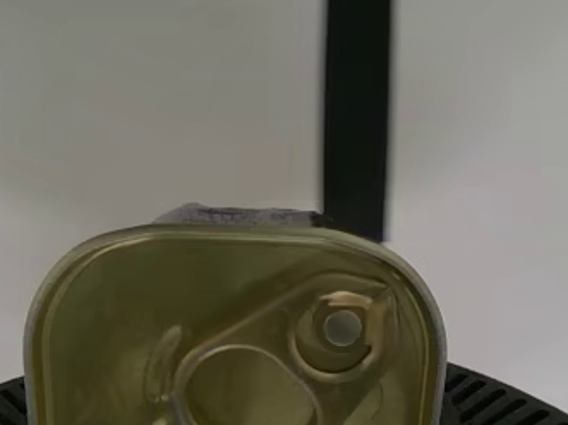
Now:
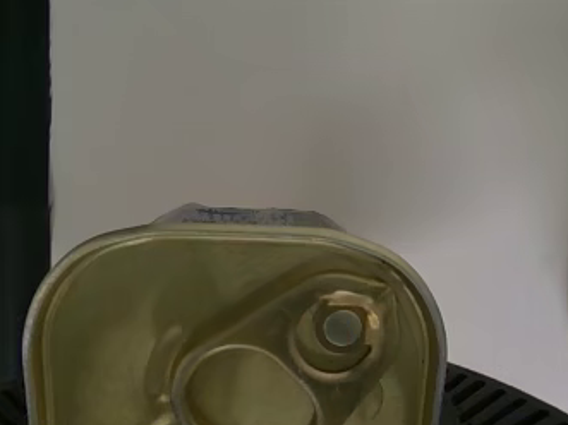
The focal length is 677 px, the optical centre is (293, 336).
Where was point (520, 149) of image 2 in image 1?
out of view
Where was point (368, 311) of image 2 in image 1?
moved
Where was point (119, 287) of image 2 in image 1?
moved
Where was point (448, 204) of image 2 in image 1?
out of view
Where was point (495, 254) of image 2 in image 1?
out of view
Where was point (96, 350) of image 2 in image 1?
moved
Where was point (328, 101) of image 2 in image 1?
out of view
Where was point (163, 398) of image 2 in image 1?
moved
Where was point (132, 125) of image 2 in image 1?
out of view
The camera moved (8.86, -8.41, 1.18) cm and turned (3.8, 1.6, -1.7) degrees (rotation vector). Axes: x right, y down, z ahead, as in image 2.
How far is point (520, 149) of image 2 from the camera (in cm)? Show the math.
In image 1: out of view, so can't triangulate
Estimated depth ≈ 17.0 cm
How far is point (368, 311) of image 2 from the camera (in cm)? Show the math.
In image 1: it moved, so can't triangulate
Estimated depth ≈ 8.5 cm
